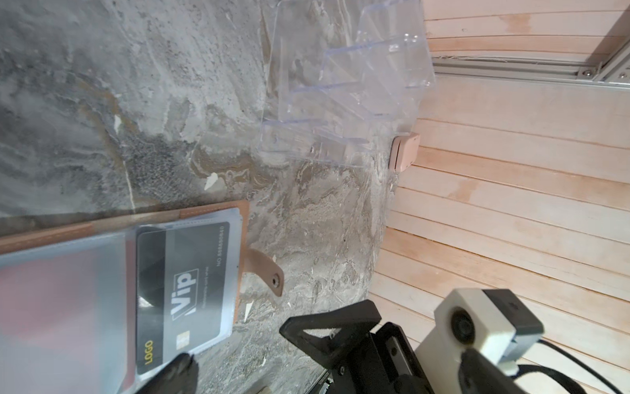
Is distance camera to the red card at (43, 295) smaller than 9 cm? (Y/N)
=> N.
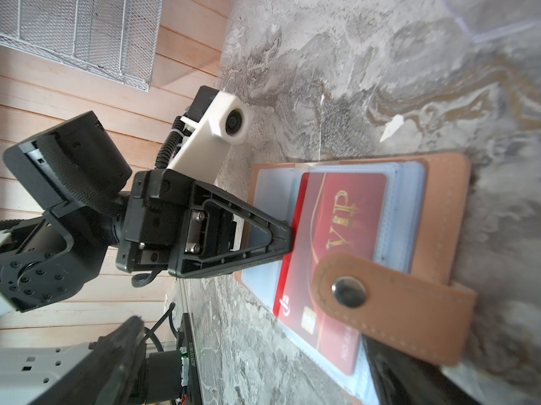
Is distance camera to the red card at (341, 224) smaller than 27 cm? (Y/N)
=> Y.
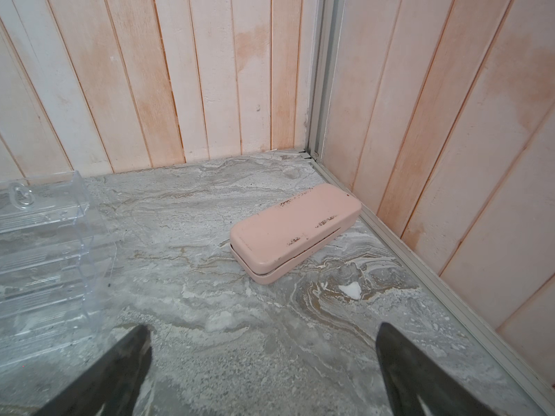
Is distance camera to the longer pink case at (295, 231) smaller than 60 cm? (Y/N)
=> Y.
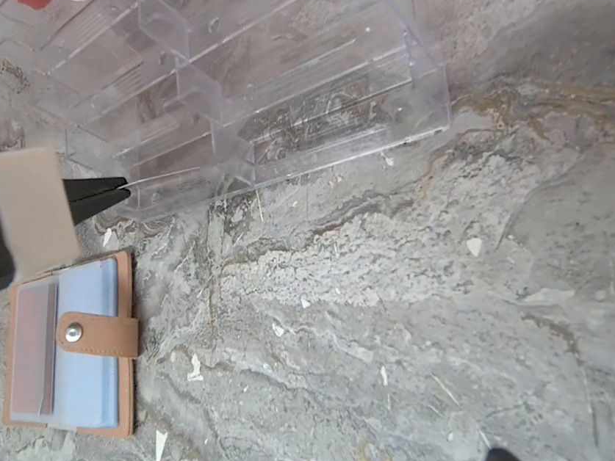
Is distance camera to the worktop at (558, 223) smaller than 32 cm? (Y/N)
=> Y.
